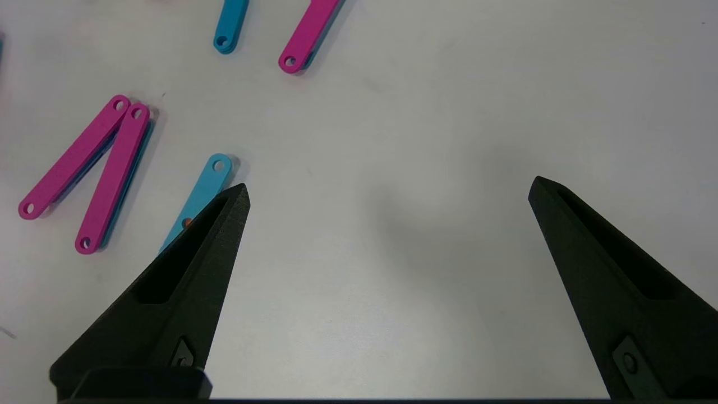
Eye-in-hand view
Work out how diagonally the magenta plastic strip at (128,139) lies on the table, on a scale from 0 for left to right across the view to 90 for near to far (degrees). 72°
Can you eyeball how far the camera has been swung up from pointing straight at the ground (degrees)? 14°
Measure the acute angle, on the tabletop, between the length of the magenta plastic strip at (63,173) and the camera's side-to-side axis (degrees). 50°
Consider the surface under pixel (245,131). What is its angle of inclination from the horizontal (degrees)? 0°
